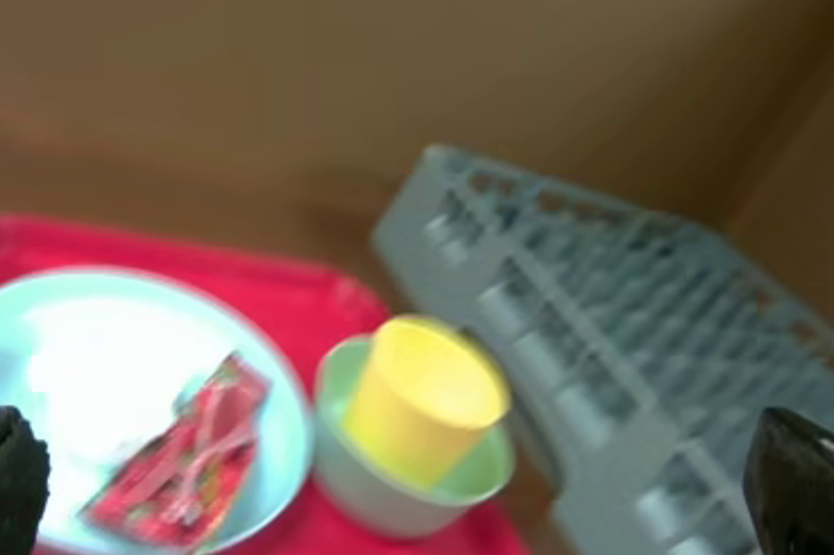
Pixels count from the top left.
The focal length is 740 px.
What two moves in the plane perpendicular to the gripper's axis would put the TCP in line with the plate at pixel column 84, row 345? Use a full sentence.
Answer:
To line the gripper up with the plate at pixel column 84, row 345 in its own frame, it should move 16.9 cm left and 18.1 cm down.
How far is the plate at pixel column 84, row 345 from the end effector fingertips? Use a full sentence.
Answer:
Distance from the claw tips to the plate at pixel column 84, row 345 is estimated at 35.1 cm.
